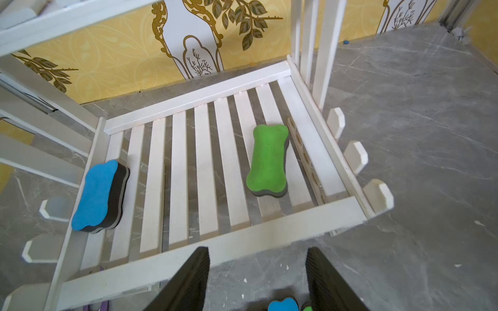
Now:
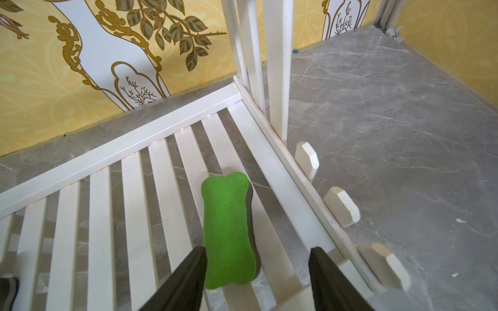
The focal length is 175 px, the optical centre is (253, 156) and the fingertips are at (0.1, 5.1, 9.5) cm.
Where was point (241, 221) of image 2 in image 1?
[279, 156]
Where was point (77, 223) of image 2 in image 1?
[164, 142]
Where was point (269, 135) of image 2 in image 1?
[309, 103]
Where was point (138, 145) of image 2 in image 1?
[207, 98]
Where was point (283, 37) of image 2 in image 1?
[335, 23]
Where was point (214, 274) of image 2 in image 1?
[256, 182]
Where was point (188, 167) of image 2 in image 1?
[242, 120]
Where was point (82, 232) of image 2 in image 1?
[166, 150]
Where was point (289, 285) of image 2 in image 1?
[305, 206]
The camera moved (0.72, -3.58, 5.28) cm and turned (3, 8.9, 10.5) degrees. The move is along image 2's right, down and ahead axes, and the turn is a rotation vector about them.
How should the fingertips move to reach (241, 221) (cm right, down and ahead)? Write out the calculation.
Same point in image 1: (279, 156)
Lens distortion: small
With the camera's turn undone = (279, 156) rotated by (-3, -8.9, -10.5) degrees = (252, 163)
Parallax in y = 163 − 221 = -58 px
Pixels from centre = 163 − 156 = 7 px
Depth = (focal length × move down − pixels from centre × move ahead) ÷ parallax = (175 × (-3.58) − 7 × 5.28) ÷ (-58) = (-626.5 − 36.96) ÷ (-58) = -663.46 ÷ (-58) = 11.4 cm
Right of the camera ≈ -0.8 cm
Down from the camera ≈ 3.9 cm
From the fingertips = (right, down, depth) − fingertips = (-0.8, 3.9, 11.4) − (0.1, 5.1, 9.5) = (-0.9, -1.2, 1.9) cm
Between the fingers? no
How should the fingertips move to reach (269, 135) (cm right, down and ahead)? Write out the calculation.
Same point in image 1: (309, 103)
Lens distortion: small, but non-square pixels can throw off triangulation
Depth ≈ 15.7 cm
Right of the camera = (x − centre x) × depth ÷ focal length = (269 − 253) × 15.7 ÷ 175 = 1.4 cm
Down from the camera = (y − centre y) × depth ÷ focal length = (135 − 156) × 15.7 ÷ 175 = -1.9 cm
From the fingertips = (right, down, depth) − fingertips = (1.4, -1.9, 15.7) − (0.1, 5.1, 9.5) = (1.3, -7.0, 6.2) cm
Between the fingers? no
